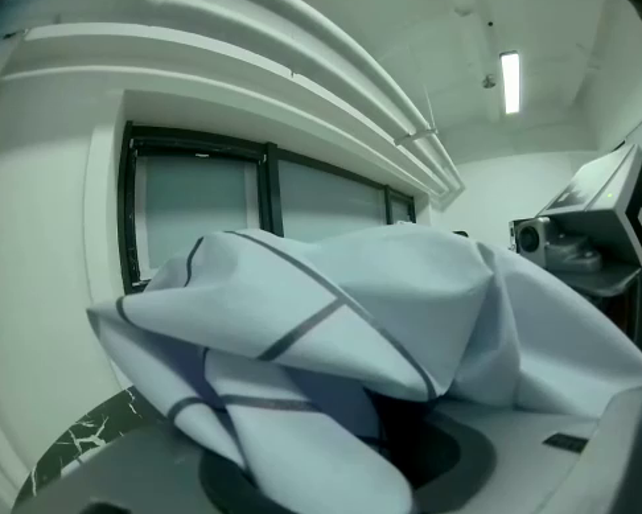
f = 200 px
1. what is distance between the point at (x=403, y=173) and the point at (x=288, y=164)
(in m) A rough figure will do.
1.5 m
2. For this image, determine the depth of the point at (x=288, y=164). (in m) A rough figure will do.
1.5 m
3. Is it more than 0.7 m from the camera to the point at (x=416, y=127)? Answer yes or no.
yes
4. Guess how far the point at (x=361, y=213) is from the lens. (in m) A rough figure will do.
2.1 m
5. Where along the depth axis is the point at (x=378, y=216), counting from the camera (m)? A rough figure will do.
2.3 m
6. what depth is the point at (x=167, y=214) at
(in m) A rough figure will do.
0.9 m
